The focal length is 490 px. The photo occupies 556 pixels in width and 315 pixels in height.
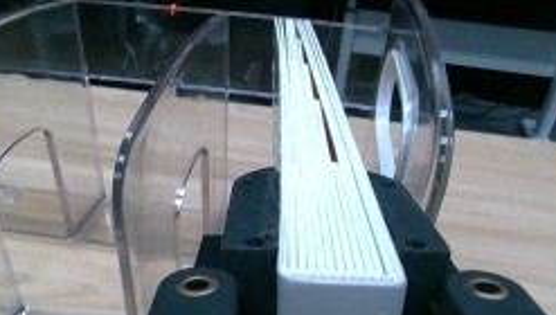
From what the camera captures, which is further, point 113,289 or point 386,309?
point 113,289

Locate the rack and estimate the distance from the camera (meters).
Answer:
[169, 151], 0.169 meters

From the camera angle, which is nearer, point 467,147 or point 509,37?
point 467,147

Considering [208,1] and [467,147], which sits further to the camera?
[208,1]

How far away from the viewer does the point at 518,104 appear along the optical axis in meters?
1.90

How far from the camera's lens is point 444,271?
2.98 inches

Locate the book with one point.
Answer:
[327,172]

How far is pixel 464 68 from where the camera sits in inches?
73.34

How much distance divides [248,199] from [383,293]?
0.04 meters

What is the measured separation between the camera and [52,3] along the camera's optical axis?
229 millimetres

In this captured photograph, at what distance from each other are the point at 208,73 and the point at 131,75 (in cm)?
6.0

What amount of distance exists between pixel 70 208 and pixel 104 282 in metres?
0.05

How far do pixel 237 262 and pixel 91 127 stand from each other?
21.9 cm

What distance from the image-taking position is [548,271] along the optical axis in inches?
10.95

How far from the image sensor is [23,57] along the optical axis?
8.47 inches

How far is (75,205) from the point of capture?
27.2cm

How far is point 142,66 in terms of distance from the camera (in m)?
0.25

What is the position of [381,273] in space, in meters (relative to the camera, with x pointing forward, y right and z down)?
(0.067, 0.014, 0.016)

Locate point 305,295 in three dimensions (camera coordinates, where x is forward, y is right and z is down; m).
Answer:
(0.066, 0.004, 0.019)
